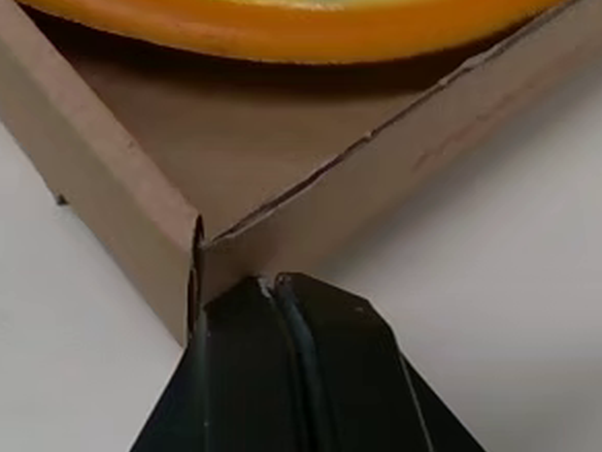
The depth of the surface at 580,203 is 145 mm.
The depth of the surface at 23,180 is 134 mm.
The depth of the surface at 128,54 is 145 mm.
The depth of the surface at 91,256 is 130 mm.
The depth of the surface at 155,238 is 91 mm.
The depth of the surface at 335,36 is 135 mm.
